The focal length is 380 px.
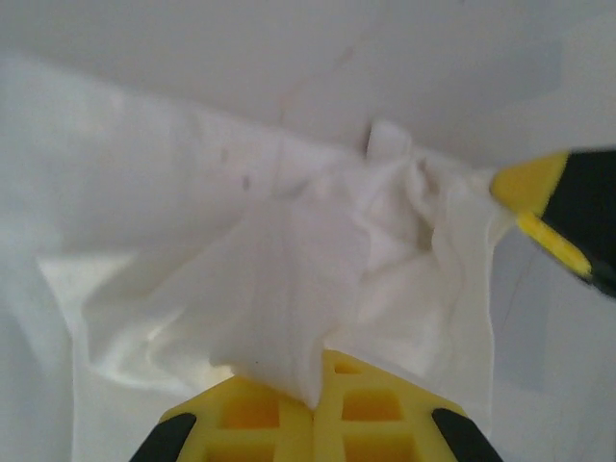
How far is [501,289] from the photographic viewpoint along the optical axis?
0.32 meters

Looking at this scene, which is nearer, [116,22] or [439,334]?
[116,22]

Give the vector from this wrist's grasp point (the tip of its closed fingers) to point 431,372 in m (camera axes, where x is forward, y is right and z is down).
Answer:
(0.147, 0.077, 0.056)

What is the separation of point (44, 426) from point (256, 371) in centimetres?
11.2

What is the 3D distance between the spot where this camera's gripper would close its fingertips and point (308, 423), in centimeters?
3.3

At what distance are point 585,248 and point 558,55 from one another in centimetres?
30.5

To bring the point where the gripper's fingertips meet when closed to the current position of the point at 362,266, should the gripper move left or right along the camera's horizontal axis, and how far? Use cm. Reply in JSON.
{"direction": "right", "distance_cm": 2.9}

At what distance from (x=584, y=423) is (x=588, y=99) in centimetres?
37.1

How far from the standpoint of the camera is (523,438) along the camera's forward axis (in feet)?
1.15

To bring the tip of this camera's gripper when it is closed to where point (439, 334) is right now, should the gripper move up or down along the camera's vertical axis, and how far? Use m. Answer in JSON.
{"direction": "down", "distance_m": 0.031}

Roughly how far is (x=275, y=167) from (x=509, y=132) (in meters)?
0.24

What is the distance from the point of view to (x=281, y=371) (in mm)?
78

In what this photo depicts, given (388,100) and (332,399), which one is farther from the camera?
(388,100)

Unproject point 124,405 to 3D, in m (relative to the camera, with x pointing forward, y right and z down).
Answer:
(0.151, -0.074, 0.071)

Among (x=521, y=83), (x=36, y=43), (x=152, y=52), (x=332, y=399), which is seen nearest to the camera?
(x=332, y=399)

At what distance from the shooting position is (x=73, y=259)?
0.463ft

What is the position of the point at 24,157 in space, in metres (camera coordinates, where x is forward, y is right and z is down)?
(0.132, -0.100, -0.026)

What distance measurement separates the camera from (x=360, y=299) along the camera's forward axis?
21.6 cm

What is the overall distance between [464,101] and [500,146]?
0.194 ft

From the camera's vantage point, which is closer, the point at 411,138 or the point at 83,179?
the point at 83,179

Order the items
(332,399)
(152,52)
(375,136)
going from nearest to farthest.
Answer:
(332,399) → (152,52) → (375,136)

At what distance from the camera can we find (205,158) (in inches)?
6.68

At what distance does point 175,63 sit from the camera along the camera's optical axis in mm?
161

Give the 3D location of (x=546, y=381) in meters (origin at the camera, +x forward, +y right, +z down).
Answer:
(0.376, 0.239, 0.152)

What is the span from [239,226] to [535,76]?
32.9cm

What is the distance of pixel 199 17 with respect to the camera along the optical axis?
0.546ft

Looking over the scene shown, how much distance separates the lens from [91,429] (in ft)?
0.48
